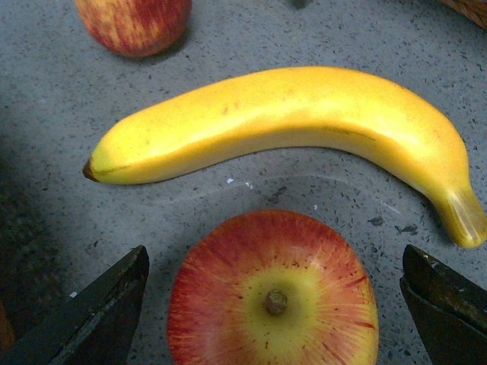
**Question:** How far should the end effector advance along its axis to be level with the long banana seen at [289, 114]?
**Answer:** About 64 mm along the axis.

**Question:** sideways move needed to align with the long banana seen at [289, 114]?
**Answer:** From here, 13 mm to the right.

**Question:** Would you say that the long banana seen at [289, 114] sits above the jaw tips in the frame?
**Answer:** Yes.

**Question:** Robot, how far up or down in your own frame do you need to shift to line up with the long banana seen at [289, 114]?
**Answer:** Jog 27 mm up.

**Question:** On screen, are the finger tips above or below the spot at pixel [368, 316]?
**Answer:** In the frame, the finger tips are above the spot at pixel [368, 316].

